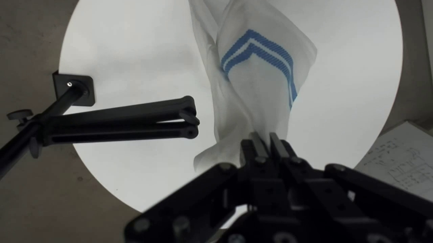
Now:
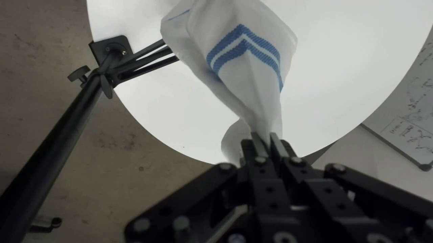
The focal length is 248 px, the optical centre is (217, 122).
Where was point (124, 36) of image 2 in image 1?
[90, 77]
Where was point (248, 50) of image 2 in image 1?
moved
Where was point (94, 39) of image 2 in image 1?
[59, 71]
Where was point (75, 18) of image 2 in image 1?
[64, 19]
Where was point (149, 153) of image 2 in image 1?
hidden
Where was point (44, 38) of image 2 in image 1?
[24, 26]
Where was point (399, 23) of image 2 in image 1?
[340, 141]
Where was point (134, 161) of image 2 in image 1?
[75, 169]
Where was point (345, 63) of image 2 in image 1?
hidden
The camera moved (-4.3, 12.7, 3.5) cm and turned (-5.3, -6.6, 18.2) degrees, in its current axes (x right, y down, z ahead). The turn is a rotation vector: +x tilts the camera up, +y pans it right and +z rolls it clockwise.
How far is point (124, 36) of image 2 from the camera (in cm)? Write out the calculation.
Match in image 1: (90, 77)
Lens distortion: small
With the camera's turn undone = (90, 77) rotated by (5.3, 6.6, -18.2) degrees = (112, 93)
Shift in y = 93 - 36 = 57 px
Pixels from centre = 93 - 122 = -29 px
Depth = (focal length * move down - pixels from centre * move ahead) / shift = (248 * 12.7 - (-29) * 3.5) / 57 = (3149.6 - (-101.5)) / 57 = 3251.1 / 57 = 57.0 cm
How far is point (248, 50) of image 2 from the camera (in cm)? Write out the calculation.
Match in image 1: it moved, so can't triangulate
Estimated depth: about 17.8 cm
